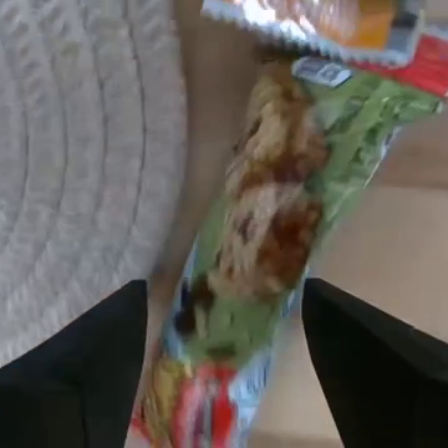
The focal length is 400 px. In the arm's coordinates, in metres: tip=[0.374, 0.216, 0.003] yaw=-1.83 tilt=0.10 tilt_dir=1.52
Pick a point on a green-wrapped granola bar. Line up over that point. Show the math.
Green-wrapped granola bar: pixel (271, 230)
Where the gripper would land: (229, 292)
Error right in the image ~ 0.009 m
Error up in the image ~ 0.022 m
Image right, in the arm's axes = (cos(yaw), sin(yaw)) = (cos(-1.83), sin(-1.83)) = (-0.256, -0.967)
Image up, in the arm's axes = (-sin(yaw), cos(yaw)) = (0.967, -0.256)
Move = error right * image right + error up * image up = 0.009 * (-0.256, -0.967) + 0.022 * (0.967, -0.256) = (0.019, -0.014) m
New position = tip + move = (0.374, 0.216) + (0.019, -0.014) = (0.393, 0.202) m
Distance to move = sqrt(0.019**2 + (-0.014)**2) = 0.024 m
Lined up to begin with (within 0.02 m)? 0.024 >= 0.02, so no
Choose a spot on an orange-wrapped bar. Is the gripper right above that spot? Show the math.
Orange-wrapped bar: pixel (329, 23)
Where the gripper would land: (229, 292)
Error right in the image ~ 0.018 m
Error up in the image ~ 0.066 m
Image right, in the arm's axes = (cos(yaw), sin(yaw)) = (cos(-1.83), sin(-1.83)) = (-0.256, -0.967)
Image up, in the arm's axes = (-sin(yaw), cos(yaw)) = (0.967, -0.256)
Move = error right * image right + error up * image up = 0.018 * (-0.256, -0.967) + 0.066 * (0.967, -0.256) = (0.059, -0.034) m
New position = tip + move = (0.374, 0.216) + (0.059, -0.034) = (0.433, 0.182) m
Distance to move = sqrt(0.059**2 + (-0.034)**2) = 0.068 m
Lined up (within 0.02 m)? 0.068 >= 0.02, so no
